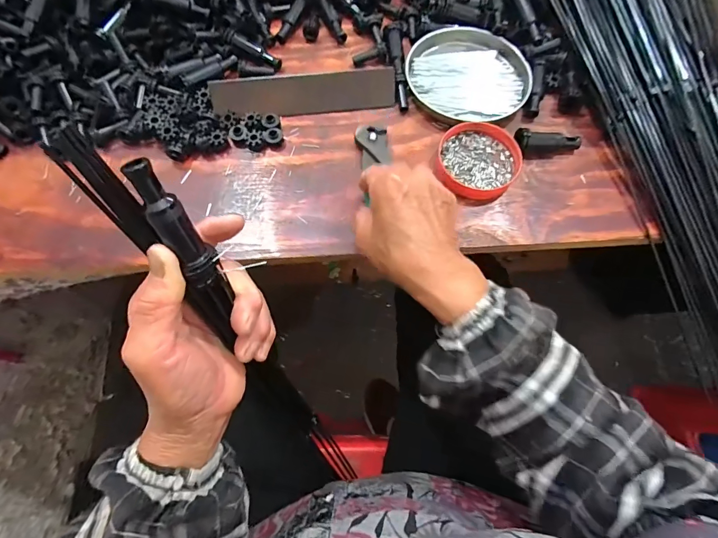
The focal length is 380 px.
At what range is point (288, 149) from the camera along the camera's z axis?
395 mm

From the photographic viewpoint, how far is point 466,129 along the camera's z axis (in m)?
0.400

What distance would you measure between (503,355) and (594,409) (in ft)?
0.226

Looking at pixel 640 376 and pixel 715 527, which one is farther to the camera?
pixel 640 376

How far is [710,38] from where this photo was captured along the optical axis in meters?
0.407

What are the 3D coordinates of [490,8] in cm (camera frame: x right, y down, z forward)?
(15.0, -29.9, 43.9)

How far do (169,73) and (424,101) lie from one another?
0.888 ft

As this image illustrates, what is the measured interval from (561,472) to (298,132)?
37.1cm

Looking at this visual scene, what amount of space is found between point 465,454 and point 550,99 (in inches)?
16.40

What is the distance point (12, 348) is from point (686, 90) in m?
1.121

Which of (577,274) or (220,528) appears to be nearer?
(220,528)

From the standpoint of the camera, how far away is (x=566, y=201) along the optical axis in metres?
0.382

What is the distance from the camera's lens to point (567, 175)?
1.302ft

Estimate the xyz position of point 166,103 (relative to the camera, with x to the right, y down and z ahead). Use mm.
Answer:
(-201, -172, 399)

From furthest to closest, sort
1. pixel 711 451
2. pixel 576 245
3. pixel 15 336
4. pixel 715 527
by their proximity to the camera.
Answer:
pixel 711 451
pixel 15 336
pixel 576 245
pixel 715 527

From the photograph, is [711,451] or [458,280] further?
[711,451]

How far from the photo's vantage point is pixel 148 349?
202 mm

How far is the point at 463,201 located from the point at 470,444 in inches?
11.03

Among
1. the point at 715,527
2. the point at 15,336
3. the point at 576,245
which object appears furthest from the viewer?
the point at 15,336

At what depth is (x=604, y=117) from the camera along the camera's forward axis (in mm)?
403

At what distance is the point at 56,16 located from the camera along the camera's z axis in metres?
0.411

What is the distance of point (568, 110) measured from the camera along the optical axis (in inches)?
16.68

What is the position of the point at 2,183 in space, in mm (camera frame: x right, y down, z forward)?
(-345, -83, 371)
